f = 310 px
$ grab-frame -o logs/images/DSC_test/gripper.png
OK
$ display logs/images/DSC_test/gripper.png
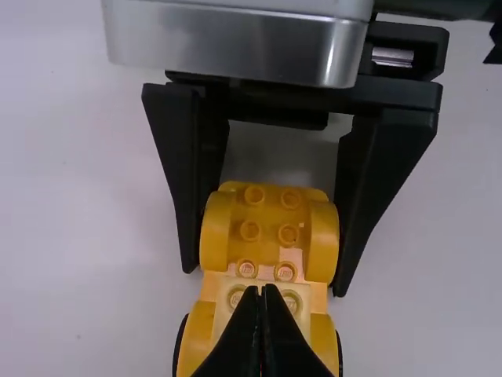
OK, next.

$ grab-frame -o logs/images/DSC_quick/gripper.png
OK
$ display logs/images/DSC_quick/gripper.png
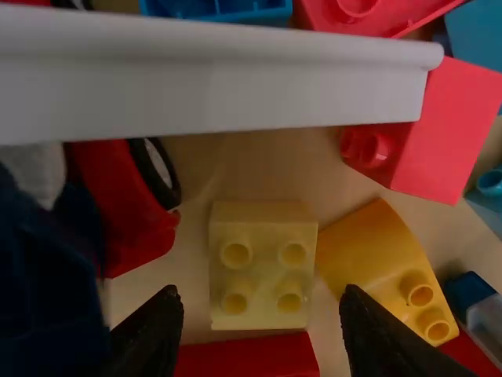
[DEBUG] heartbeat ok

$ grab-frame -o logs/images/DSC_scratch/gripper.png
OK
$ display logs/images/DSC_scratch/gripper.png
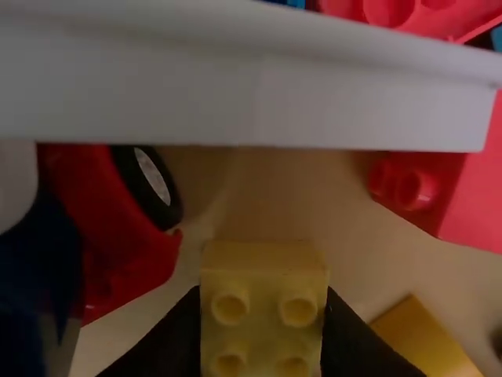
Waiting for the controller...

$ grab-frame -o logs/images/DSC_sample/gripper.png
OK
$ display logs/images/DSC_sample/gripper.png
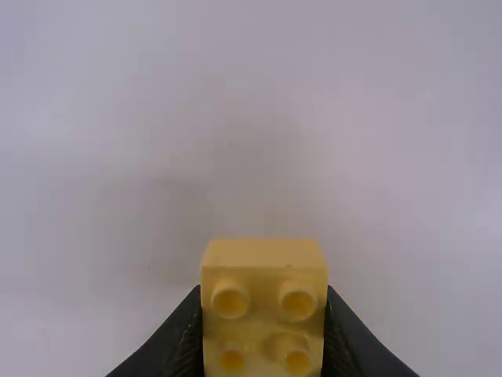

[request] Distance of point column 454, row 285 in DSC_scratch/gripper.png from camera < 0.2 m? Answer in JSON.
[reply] {"value": true}
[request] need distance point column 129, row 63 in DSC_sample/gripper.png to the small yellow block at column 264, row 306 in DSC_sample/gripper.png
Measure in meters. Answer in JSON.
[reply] {"value_m": 0.110}
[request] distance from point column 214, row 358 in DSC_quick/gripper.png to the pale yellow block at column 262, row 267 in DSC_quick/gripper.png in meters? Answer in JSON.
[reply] {"value_m": 0.051}
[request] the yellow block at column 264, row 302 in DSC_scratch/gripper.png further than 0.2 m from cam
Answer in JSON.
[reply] {"value": false}
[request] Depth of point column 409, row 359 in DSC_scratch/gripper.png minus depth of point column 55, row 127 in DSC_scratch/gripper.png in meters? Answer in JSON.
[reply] {"value_m": 0.045}
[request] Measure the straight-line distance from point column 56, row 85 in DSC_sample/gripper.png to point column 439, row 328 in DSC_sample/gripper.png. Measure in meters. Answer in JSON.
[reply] {"value_m": 0.201}
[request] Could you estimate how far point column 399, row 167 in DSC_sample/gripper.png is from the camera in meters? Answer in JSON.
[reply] {"value_m": 0.129}
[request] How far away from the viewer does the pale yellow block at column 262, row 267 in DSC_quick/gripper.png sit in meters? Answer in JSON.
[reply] {"value_m": 0.092}
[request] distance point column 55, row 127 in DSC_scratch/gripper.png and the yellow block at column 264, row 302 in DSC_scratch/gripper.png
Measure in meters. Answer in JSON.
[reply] {"value_m": 0.061}
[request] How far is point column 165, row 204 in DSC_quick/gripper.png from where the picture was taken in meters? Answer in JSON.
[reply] {"value_m": 0.084}
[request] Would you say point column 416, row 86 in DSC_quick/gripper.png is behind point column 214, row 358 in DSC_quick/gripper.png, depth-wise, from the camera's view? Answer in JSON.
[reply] {"value": false}
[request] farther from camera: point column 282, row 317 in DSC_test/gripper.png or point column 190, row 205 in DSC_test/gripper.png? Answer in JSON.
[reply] {"value": "point column 190, row 205 in DSC_test/gripper.png"}
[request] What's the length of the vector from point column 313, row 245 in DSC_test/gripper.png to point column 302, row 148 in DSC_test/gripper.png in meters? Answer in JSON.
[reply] {"value_m": 0.067}
